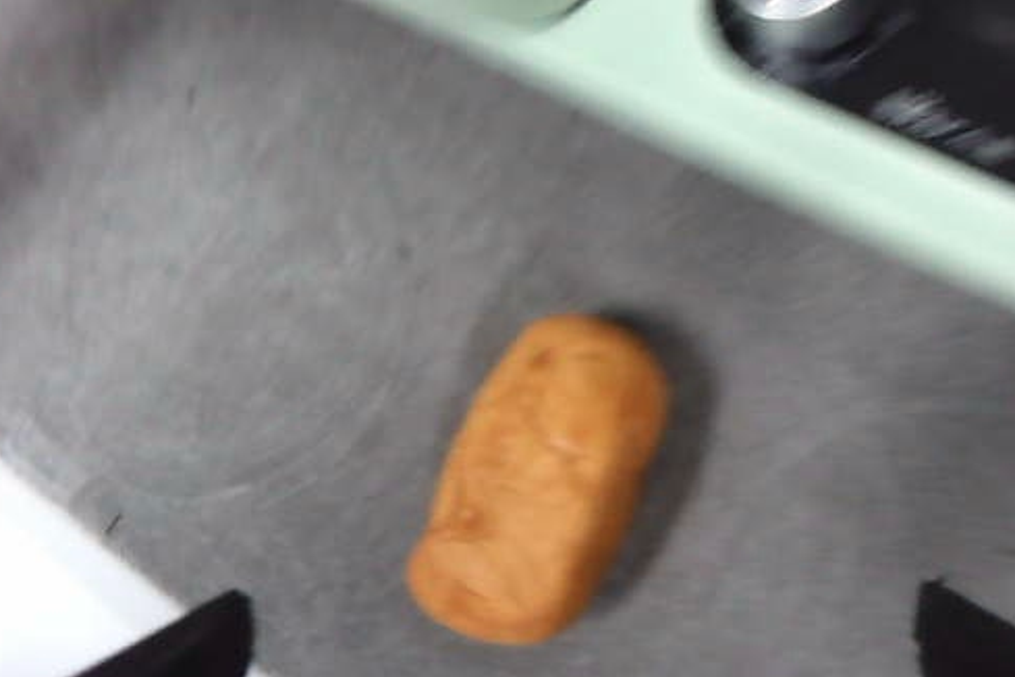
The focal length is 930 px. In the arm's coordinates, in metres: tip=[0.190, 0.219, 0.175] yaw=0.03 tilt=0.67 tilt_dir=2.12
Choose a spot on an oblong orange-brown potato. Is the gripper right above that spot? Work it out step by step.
Oblong orange-brown potato: pixel (555, 443)
Spot straight below the gripper: (777, 602)
Gap right in the picture ≈ -0.046 m
Gap up in the picture ≈ 0.039 m
Picture right, in the arm's axes = (cos(yaw), sin(yaw)) = (cos(0.03), sin(0.03)) = (1.000, 0.030)
Picture up, in the arm's axes = (-sin(yaw), cos(yaw)) = (-0.030, 1.000)
Move = gap right * picture right + gap up * picture up = -0.046 * (1.000, 0.030) + 0.039 * (-0.030, 1.000) = (-0.047, 0.038) m
New position = tip + move = (0.190, 0.219) + (-0.047, 0.038) = (0.143, 0.257) m
Distance to move = sqrt((-0.047)^2 + 0.038^2) = 0.060 m
Lined up (within 0.02 m)? 0.060 >= 0.02, so no
